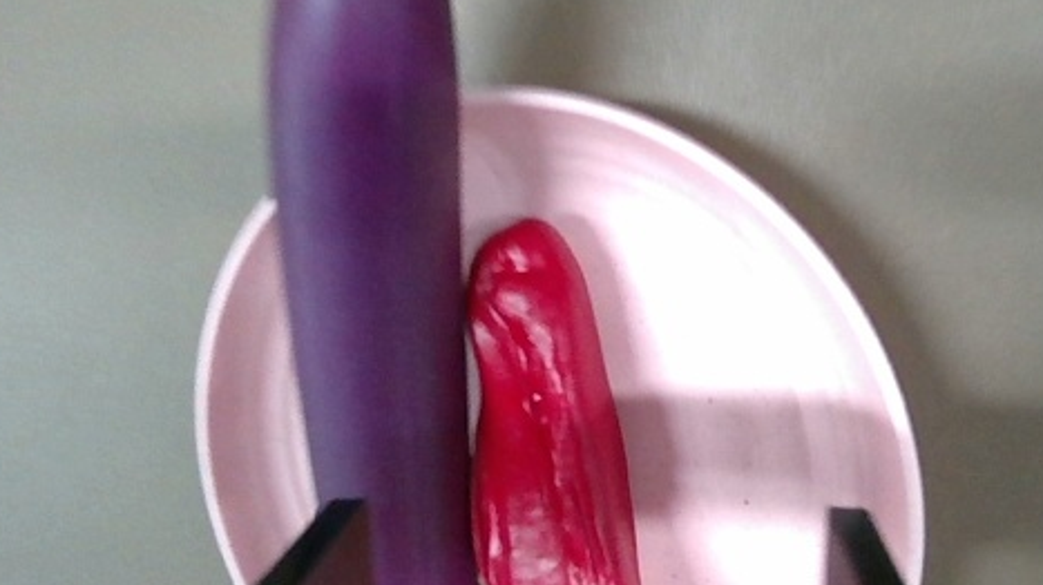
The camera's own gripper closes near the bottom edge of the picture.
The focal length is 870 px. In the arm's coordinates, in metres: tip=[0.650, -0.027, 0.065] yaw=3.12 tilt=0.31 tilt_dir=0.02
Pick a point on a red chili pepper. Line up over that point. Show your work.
Red chili pepper: pixel (552, 519)
Spot straight below the gripper: (684, 457)
Gap right in the image ≈ -0.024 m
Gap up in the image ≈ -0.008 m
Image right, in the arm's axes = (cos(yaw), sin(yaw)) = (cos(3.12), sin(3.12)) = (-1.000, 0.022)
Image up, in the arm's axes = (-sin(yaw), cos(yaw)) = (-0.022, -1.000)
Move = gap right × image right + gap up × image up = -0.024 × (-1.000, 0.022) + (-0.008) × (-0.022, -1.000) = (0.024, 0.007) m
Target = tip + move = (0.650, -0.027) + (0.024, 0.007) = (0.674, -0.020) m
Distance to move = √(0.024² + 0.007²) = 0.025 m
Already lined up (within 0.02 m)? 0.025 ≥ 0.02, so no
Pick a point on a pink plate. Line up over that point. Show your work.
Pink plate: pixel (751, 378)
Spot straight below the gripper: (684, 457)
Gap right in the image ≈ 0.019 m
Gap up in the image ≈ 0.022 m
Image right, in the arm's axes = (cos(yaw), sin(yaw)) = (cos(3.12), sin(3.12)) = (-1.000, 0.022)
Image up, in the arm's axes = (-sin(yaw), cos(yaw)) = (-0.022, -1.000)
Move = gap right × image right + gap up × image up = 0.019 × (-1.000, 0.022) + 0.022 × (-0.022, -1.000) = (-0.019, -0.022) m
Target = tip + move = (0.650, -0.027) + (-0.019, -0.022) = (0.631, -0.049) m
Distance to move = √((-0.019)² + (-0.022)²) = 0.029 m
Already lined up (within 0.02 m)? 0.029 ≥ 0.02, so no
